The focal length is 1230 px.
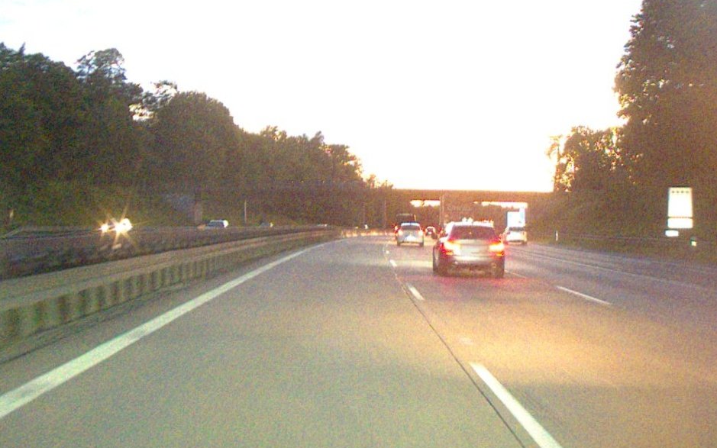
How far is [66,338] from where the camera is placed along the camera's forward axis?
1514 centimetres

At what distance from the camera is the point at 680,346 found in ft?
50.4

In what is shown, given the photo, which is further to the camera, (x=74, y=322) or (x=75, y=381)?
(x=74, y=322)

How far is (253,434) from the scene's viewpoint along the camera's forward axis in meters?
8.64

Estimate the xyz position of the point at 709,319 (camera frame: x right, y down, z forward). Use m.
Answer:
(5.61, 1.46, 19.76)

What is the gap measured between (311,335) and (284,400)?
18.7ft

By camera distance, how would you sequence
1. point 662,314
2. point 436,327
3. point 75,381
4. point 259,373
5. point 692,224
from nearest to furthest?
point 75,381, point 259,373, point 436,327, point 662,314, point 692,224

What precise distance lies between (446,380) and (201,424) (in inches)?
132

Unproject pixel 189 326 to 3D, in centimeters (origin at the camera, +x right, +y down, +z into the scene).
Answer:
(-232, 134, 1696)

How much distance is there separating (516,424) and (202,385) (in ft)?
10.8

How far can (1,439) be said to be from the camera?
27.0ft

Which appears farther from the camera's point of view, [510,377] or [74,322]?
[74,322]

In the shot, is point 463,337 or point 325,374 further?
point 463,337

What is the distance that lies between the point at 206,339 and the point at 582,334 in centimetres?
519

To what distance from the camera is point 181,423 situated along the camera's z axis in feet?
29.6

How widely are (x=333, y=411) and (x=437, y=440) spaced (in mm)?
1396

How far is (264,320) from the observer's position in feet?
59.2

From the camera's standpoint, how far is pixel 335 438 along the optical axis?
27.9 feet

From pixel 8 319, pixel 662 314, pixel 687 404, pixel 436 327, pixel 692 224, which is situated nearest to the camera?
pixel 687 404

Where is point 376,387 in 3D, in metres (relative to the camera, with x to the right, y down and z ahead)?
(0.15, 1.40, 11.08)

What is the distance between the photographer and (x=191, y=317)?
18.5 metres

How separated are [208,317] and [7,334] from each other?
168 inches

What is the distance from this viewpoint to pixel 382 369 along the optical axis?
12464mm
